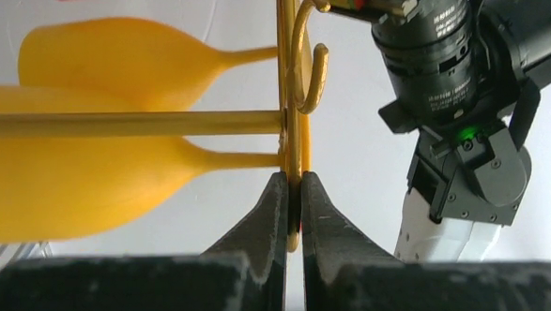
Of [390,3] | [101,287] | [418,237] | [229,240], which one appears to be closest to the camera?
[101,287]

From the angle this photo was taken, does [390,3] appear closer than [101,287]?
No

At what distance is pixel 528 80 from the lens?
249 millimetres

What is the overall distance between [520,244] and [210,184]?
1.812 feet

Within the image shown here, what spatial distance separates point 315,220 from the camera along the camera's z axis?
0.098 metres

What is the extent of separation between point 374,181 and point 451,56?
0.400m

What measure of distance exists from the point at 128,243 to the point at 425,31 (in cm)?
58.3

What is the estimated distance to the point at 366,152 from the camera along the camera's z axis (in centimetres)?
58.6

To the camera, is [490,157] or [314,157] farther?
[314,157]

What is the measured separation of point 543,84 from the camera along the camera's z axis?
0.853 ft

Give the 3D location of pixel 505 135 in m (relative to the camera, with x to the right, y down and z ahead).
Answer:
(0.147, -0.013, 0.247)

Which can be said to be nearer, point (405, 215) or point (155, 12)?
point (405, 215)

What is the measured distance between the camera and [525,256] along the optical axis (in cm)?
71.9

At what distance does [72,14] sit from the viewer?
1.540ft

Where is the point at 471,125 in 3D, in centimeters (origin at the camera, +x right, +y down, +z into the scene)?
(13.1, -2.0, 26.1)

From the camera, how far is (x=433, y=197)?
11.31 inches

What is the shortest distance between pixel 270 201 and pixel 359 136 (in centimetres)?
47.6

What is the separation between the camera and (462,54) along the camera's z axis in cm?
23.4

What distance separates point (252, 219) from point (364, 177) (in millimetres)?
530

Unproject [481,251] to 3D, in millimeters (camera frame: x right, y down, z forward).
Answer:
(150, 70, 288)

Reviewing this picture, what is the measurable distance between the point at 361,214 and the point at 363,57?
0.261 meters

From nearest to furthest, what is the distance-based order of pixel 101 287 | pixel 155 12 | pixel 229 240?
pixel 101 287 → pixel 229 240 → pixel 155 12

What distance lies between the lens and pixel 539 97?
247 millimetres
